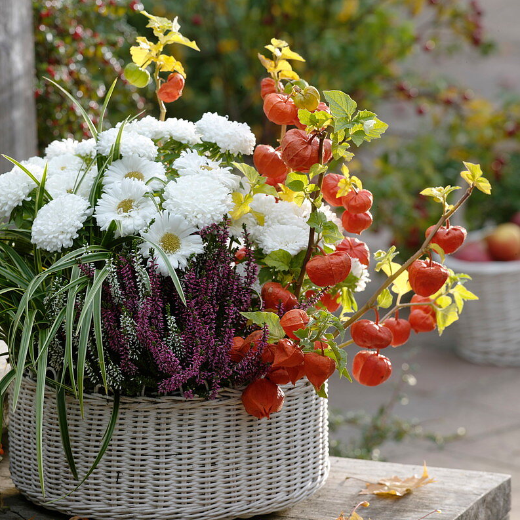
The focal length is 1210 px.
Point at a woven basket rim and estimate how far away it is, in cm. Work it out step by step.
Pixel: (168, 399)
Opposite edges: (21, 382), (311, 384)
Span in pixels = sqrt((311 - 21)**2 + (384 - 382)**2) = 290 px
Real span ~ 31.6 cm
Distance from the camera = focal length * real span / span in pixels = 1210 * 31.6 / 290 = 131.8 cm
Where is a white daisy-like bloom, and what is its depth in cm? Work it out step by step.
Pixel: (204, 166)
Opposite edges: (178, 157), (240, 181)
Span in pixels = sqrt((240 - 178)**2 + (181 - 157)**2) = 66 px
Real span ~ 7.5 cm
Distance from the camera = focal length * real span / span in pixels = 1210 * 7.5 / 66 = 137.5 cm
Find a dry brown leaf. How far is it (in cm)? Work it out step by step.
Pixel: (397, 484)
Opposite edges: (359, 492), (436, 479)
Span in pixels = sqrt((436 - 359)**2 + (492 - 479)**2) = 78 px
Real span ~ 9.7 cm
Distance from the camera = focal length * real span / span in pixels = 1210 * 9.7 / 78 = 150.5 cm
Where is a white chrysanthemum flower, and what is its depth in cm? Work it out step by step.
Pixel: (197, 199)
Opposite edges: (164, 192), (231, 206)
Span in pixels = sqrt((231 - 164)**2 + (206 - 192)**2) = 68 px
Real span ~ 7.4 cm
Distance from the camera = focal length * real span / span in pixels = 1210 * 7.4 / 68 = 131.7 cm
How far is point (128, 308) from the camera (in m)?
1.303
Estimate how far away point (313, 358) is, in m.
1.286
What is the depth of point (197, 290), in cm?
131.0
